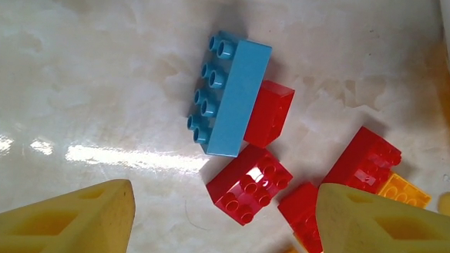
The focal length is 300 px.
With image rows numbered from the top starting at zero, is the row number of the red lego at (245, 187) smaller than that of the long blue brick at (233, 73)?

No.

After turning the picture upside down, would the long blue brick at (233, 73) end up nearer the bottom edge than the red lego at (245, 187)?

Yes.

